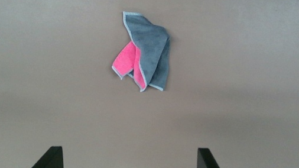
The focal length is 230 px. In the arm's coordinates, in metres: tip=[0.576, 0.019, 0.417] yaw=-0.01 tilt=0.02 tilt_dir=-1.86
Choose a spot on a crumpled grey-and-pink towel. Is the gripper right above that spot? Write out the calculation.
Crumpled grey-and-pink towel: at (145, 50)
Spot straight below the gripper: (142, 73)
Error right in the image ~ 0.007 m
Error up in the image ~ 0.053 m
Image right, in the arm's axes = (cos(yaw), sin(yaw)) = (cos(-0.01), sin(-0.01)) = (1.000, -0.010)
Image up, in the arm's axes = (-sin(yaw), cos(yaw)) = (0.010, 1.000)
Move = error right * image right + error up * image up = 0.007 * (1.000, -0.010) + 0.053 * (0.010, 1.000) = (0.008, 0.053) m
Target = tip + move = (0.576, 0.019) + (0.008, 0.053) = (0.584, 0.072) m
Distance to move = sqrt(0.008**2 + 0.053**2) = 0.054 m
Lined up (within 0.02 m)? 0.054 >= 0.02, so no
